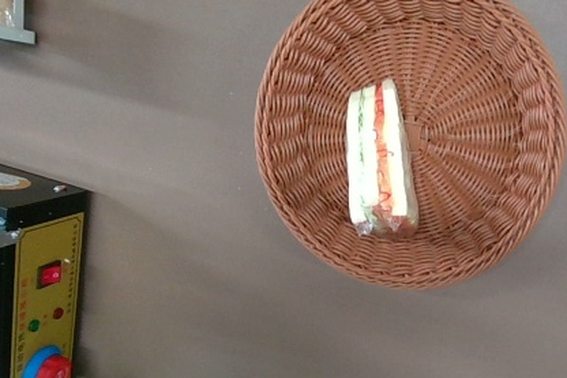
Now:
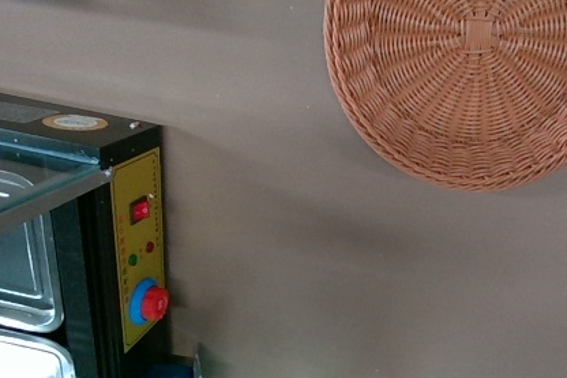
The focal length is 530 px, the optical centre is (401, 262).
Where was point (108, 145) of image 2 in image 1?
[19, 206]
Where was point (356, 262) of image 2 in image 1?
[276, 348]
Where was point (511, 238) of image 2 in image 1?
[434, 337]
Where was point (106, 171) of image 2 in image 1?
[13, 232]
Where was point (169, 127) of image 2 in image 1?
[98, 194]
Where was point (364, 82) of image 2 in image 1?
[293, 171]
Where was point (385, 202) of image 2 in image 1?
[309, 289]
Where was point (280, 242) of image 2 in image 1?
[199, 319]
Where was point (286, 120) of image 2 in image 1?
[217, 199]
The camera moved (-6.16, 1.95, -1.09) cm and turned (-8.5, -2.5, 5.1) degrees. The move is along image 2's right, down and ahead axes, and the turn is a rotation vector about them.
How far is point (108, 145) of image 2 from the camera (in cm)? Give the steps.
In image 1: (19, 206)
Lens distortion: small
Without the rotation = (19, 206) rotated by (8.5, 2.5, -5.1) degrees = (38, 161)
Parallax in x = 38 - 108 = -70 px
Pixels from centre = 38 - 401 = -363 px
Depth = (focal length * move right - pixels from centre * move ahead) / parallax = (530 * (-6.16) - (-363) * (-1.09)) / (-70) = (-3264.8 - 395.67) / (-70) = -3660.47 / (-70) = 52.3 cm
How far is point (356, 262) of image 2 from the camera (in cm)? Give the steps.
In image 1: (276, 348)
Lens distortion: small
Without the rotation = (276, 348) rotated by (8.5, 2.5, -5.1) degrees = (306, 278)
Parallax in x = 306 - 356 = -50 px
Pixels from centre = 306 - 401 = -95 px
Depth = (focal length * move right - pixels from centre * move ahead) / parallax = (530 * (-6.16) - (-95) * (-1.09)) / (-50) = (-3264.8 - 103.55) / (-50) = -3368.35 / (-50) = 67.4 cm
